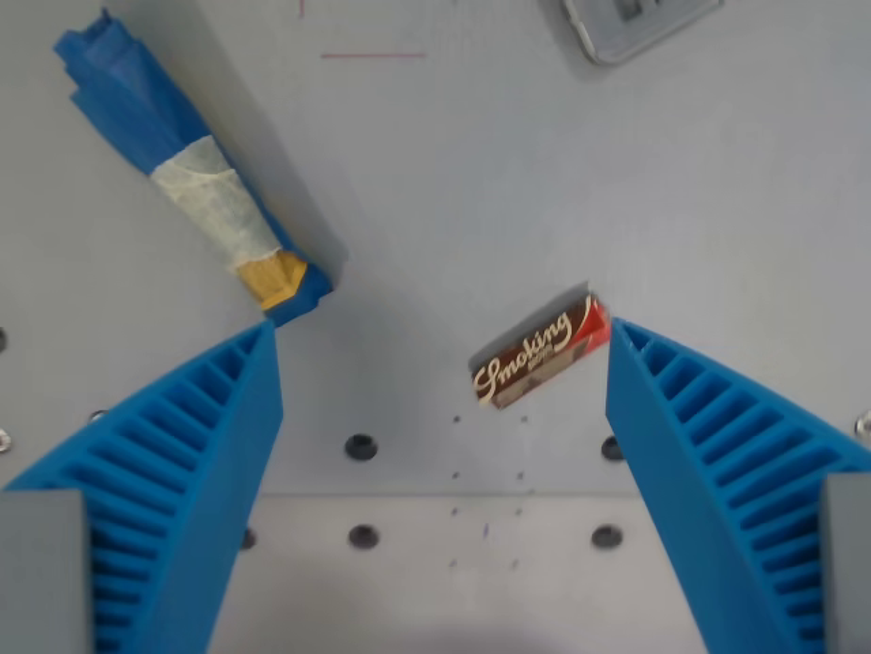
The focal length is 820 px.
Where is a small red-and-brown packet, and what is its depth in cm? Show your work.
Location: (579, 330)
Opposite edges: (478, 397), (606, 311)
Apparent size = sqrt((606 - 478)^2 + (397 - 311)^2) = 154 px
Actual size ≈ 7.6 cm
Distance from the camera = focal length * actual size / apparent size = 820 * 7.6 / 154 = 40.5 cm
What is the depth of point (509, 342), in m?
0.42
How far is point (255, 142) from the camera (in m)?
0.38
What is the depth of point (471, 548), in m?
0.48
